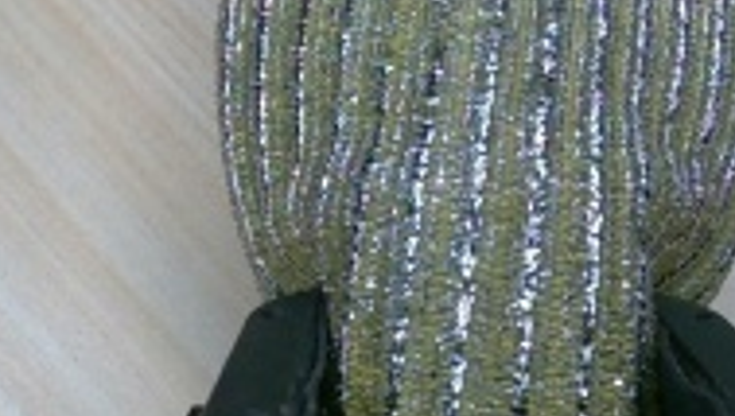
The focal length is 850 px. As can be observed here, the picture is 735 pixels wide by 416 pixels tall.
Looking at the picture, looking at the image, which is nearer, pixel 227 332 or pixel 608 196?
pixel 608 196

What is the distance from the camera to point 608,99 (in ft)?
0.306

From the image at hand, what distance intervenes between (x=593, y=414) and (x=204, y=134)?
4.13 inches

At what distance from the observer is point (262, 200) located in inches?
4.04

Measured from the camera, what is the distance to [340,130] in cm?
9.7

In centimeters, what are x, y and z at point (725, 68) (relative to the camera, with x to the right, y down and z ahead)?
(4.3, -1.7, 10.2)

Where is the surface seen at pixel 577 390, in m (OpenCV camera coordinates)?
(0.021, 0.018, 0.083)

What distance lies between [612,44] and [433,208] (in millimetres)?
28

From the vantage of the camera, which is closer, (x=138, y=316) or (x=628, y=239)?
(x=628, y=239)

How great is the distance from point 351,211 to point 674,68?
0.135 feet

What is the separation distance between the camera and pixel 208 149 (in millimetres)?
165

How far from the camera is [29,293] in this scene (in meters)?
0.156

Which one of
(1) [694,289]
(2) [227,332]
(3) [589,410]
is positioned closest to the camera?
(3) [589,410]

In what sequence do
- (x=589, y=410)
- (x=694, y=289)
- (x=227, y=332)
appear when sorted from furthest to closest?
1. (x=227, y=332)
2. (x=694, y=289)
3. (x=589, y=410)

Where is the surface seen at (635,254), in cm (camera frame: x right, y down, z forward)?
(2.8, 0.5, 8.8)

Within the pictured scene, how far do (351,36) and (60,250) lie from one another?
0.281 ft

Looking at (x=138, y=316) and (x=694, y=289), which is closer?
(x=694, y=289)

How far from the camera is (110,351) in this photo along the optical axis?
15.2 cm

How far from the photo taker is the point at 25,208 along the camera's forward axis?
16.2 cm

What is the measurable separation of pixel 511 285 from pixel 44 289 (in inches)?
4.03

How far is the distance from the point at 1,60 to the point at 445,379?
0.127 m

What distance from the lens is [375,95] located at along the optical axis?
3.79 inches

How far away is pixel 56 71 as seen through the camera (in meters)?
0.171
